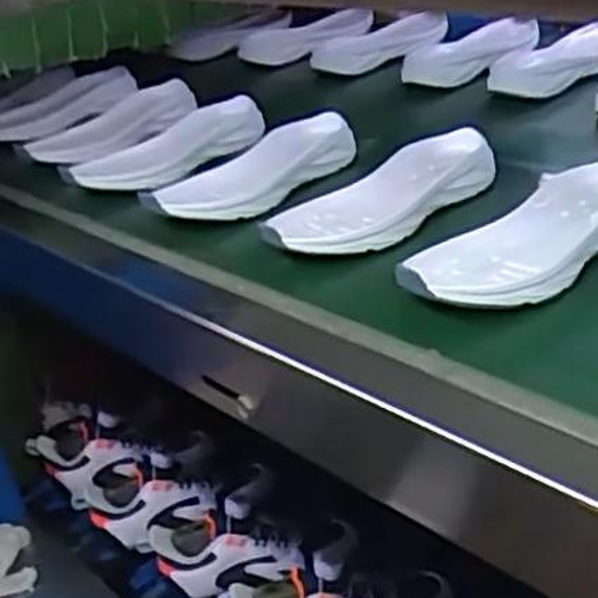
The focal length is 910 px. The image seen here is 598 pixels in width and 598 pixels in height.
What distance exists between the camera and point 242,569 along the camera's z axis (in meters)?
0.91

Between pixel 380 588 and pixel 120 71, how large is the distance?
69.6 centimetres

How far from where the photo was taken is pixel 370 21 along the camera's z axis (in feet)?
3.79

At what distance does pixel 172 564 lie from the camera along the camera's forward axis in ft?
3.02

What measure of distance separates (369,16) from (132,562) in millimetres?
710

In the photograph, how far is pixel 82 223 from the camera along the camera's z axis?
0.83 meters

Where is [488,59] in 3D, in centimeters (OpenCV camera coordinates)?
(20.5, -25.8, 97.1)

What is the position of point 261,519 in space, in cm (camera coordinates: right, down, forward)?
(-3.8, 22.3, 91.9)

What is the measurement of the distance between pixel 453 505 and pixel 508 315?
222 mm

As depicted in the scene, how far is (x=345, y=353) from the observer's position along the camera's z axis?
21.28 inches

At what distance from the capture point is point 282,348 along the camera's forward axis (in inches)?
21.65

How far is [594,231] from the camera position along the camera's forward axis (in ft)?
1.90

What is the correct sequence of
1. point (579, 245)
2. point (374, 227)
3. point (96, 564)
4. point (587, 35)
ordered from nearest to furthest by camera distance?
point (579, 245), point (374, 227), point (587, 35), point (96, 564)

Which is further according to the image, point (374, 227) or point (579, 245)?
point (374, 227)

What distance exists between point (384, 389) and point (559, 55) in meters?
0.56

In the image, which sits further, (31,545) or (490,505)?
(31,545)

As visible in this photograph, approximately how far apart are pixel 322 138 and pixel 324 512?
424mm

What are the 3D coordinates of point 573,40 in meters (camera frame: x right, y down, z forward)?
(0.291, -0.275, 0.945)

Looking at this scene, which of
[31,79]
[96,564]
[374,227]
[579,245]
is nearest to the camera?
[579,245]

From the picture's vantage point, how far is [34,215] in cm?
86.6

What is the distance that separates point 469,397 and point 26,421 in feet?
2.51

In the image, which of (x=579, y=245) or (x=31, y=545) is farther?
(x=31, y=545)

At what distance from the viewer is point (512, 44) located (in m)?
1.04
